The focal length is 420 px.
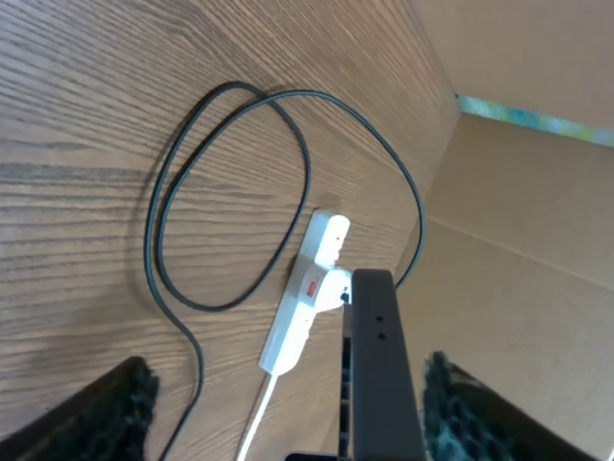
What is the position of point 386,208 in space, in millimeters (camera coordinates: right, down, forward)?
(126, -36, 665)

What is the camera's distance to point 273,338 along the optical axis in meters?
0.494

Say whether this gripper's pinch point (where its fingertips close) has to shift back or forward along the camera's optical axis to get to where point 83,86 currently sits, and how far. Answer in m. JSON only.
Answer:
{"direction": "forward", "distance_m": 0.124}

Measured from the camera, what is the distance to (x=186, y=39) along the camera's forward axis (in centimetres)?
25.9

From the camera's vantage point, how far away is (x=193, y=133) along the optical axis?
0.961 ft

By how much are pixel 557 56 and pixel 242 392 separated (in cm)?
54.0

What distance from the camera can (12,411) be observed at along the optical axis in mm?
254

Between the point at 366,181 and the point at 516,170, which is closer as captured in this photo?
the point at 366,181

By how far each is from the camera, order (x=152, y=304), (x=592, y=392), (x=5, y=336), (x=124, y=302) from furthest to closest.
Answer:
(x=592, y=392) > (x=152, y=304) > (x=124, y=302) > (x=5, y=336)

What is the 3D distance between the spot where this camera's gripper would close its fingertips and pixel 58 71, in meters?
0.201

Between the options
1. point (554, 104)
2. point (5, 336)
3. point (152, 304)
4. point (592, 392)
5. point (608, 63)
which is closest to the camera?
point (5, 336)

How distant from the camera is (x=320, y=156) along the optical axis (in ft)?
1.458

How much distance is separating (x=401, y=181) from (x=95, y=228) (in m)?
0.512

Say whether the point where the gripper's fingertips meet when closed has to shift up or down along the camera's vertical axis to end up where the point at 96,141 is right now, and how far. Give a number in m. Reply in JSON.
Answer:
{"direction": "up", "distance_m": 0.085}

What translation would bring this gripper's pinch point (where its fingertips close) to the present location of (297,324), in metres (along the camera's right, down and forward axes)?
(-0.008, 0.077, 0.397)

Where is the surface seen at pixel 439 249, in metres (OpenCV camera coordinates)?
(0.250, 0.035, 0.795)

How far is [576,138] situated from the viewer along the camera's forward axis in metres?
0.700

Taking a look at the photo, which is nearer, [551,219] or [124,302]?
[124,302]

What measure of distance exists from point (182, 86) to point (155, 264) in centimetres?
13.0

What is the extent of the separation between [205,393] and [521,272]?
1.859ft

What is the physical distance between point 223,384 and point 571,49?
53.1 cm

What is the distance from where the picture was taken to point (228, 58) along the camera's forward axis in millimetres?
293

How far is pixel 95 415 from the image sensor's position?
7.0 centimetres

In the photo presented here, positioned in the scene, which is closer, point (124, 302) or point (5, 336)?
point (5, 336)

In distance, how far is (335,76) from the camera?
1.352 feet

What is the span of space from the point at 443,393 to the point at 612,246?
0.731 meters

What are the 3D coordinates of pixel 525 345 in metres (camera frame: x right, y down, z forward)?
(0.369, 0.194, 0.710)
